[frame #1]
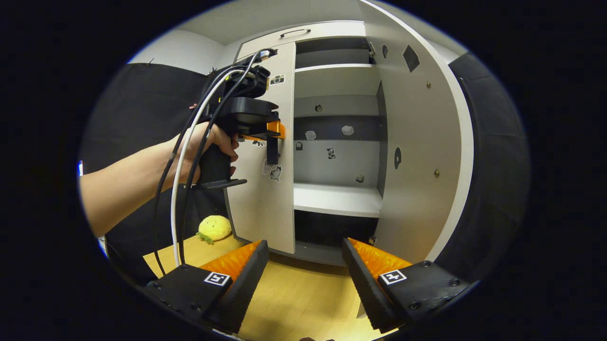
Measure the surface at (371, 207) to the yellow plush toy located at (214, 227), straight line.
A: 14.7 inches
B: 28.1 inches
B
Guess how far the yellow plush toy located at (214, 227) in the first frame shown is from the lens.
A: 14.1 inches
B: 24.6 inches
B
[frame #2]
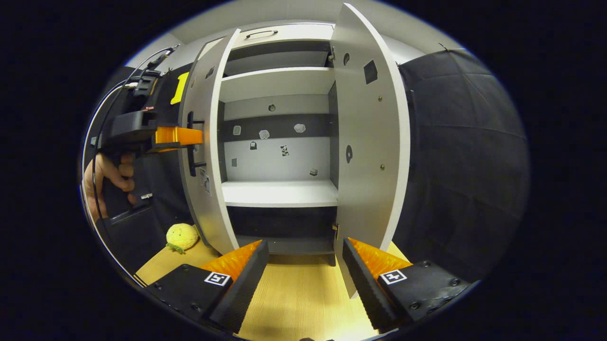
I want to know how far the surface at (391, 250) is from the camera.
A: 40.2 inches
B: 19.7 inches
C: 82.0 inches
B
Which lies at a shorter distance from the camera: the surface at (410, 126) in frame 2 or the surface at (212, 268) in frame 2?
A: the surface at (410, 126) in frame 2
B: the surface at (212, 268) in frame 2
B
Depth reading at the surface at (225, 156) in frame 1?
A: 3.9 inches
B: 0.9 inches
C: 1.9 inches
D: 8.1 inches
D
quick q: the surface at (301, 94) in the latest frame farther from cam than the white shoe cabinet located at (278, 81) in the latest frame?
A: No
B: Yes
B
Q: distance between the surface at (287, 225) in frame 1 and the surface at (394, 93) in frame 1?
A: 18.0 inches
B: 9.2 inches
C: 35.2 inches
A
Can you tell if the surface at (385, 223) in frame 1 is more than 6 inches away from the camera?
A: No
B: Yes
B
